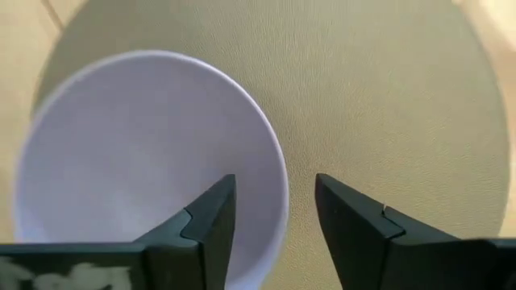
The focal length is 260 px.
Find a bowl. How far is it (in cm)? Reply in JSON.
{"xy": [149, 126], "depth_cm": 18.1}
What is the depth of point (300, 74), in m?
0.208
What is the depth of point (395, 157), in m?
0.197
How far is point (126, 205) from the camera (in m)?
0.195
